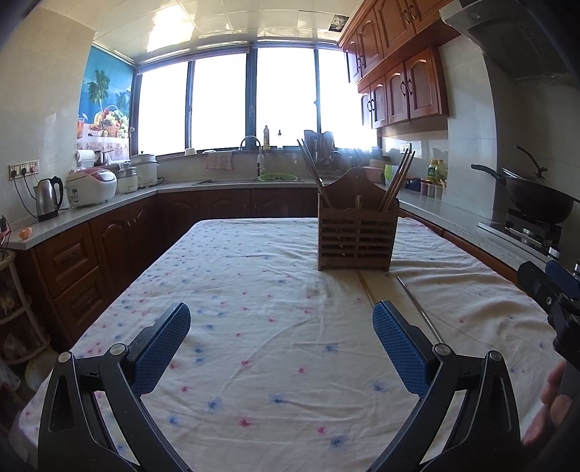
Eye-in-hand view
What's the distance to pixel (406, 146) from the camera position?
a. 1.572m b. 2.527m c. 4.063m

a

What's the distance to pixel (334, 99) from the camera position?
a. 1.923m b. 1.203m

a

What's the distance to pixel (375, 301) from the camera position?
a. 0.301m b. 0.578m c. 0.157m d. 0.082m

a

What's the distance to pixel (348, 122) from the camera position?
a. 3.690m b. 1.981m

b

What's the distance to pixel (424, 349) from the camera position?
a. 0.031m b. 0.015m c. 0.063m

c

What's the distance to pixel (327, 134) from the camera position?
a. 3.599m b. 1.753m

b

